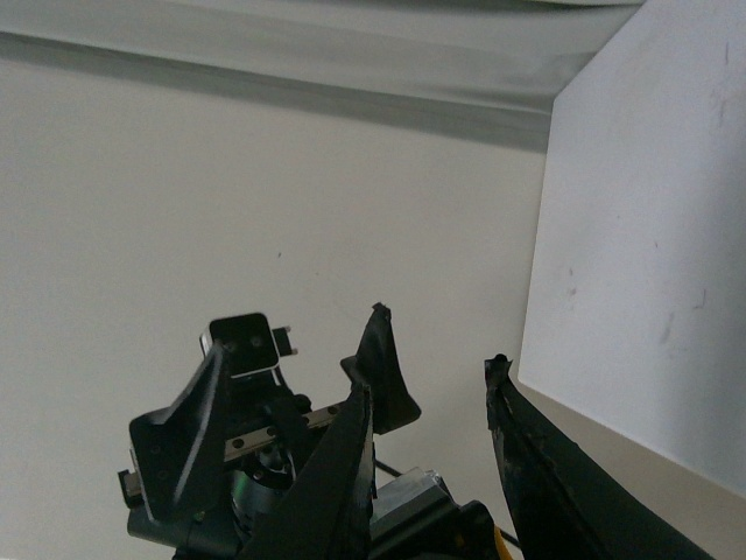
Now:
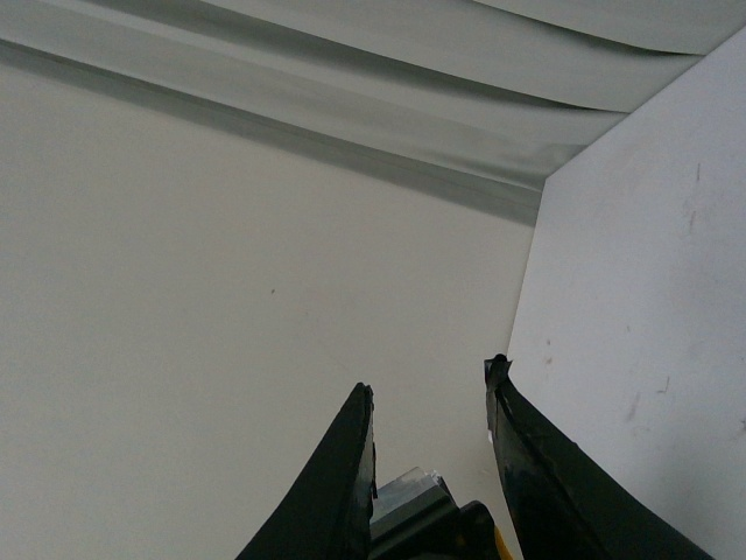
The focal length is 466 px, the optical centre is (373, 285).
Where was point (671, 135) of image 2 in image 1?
[693, 18]
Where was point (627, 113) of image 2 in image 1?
[639, 4]
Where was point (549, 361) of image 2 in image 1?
[573, 292]
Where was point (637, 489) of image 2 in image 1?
[676, 414]
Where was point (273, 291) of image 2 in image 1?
[279, 253]
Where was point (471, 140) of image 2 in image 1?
[468, 65]
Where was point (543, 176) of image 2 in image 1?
[551, 96]
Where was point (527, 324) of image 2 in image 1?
[547, 258]
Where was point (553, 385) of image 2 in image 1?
[579, 317]
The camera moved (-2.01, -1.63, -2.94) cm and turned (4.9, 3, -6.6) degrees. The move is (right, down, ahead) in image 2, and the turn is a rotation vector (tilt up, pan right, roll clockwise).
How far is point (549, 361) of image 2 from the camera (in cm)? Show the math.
Match in image 1: (573, 292)
Lens distortion: small
Corrected for the turn = (573, 292) rotated by (-4.9, -3, 6.6) degrees = (542, 353)
Parallax in y = 353 - 361 = -8 px, too small to triangulate
Depth by eye ~ 64.3 cm
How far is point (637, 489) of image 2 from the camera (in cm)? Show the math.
Match in image 1: (676, 414)
Lens distortion: small
Corrected for the turn = (676, 414) rotated by (-4.9, -3, 6.6) degrees = (632, 486)
Parallax in x = 632 - 637 = -5 px, too small to triangulate
Depth by eye ~ 41.1 cm
